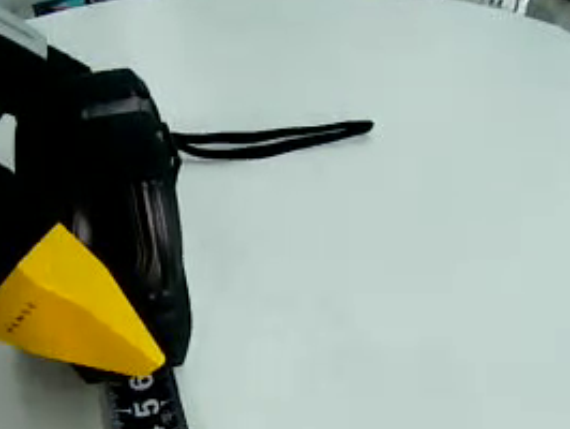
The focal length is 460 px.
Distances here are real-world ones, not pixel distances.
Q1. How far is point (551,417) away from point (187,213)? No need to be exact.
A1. Around 181 mm

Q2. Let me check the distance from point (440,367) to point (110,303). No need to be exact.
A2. Around 123 mm

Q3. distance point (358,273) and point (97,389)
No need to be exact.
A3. Around 113 mm

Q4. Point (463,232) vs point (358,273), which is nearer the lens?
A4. Point (358,273)

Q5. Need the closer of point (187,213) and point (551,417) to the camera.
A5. Point (551,417)

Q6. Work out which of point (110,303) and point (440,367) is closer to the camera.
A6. Point (110,303)

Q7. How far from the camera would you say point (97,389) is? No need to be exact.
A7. Around 134 mm

